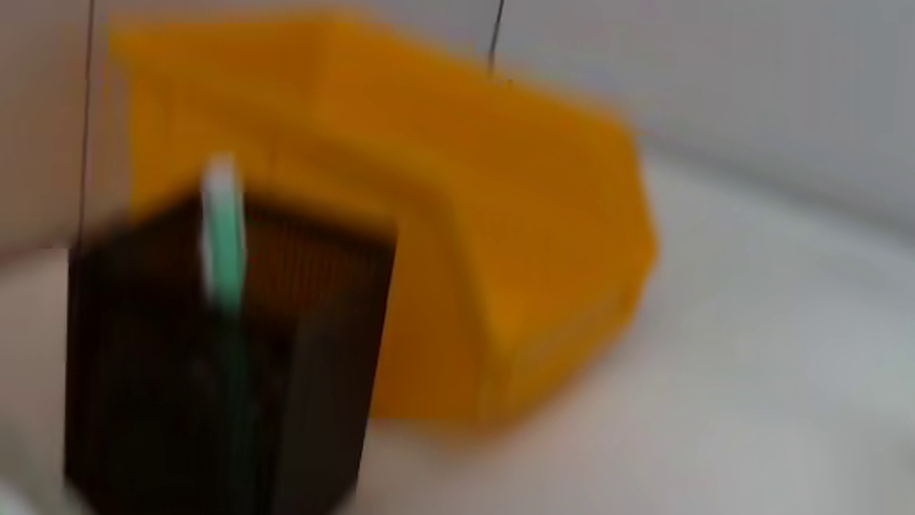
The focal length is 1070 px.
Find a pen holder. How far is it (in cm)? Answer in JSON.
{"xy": [228, 399], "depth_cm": 33.5}
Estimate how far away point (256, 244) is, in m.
0.38
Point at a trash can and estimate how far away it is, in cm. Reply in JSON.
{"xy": [457, 240], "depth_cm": 41.3}
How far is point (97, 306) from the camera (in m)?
0.34
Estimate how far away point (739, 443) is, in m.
0.53
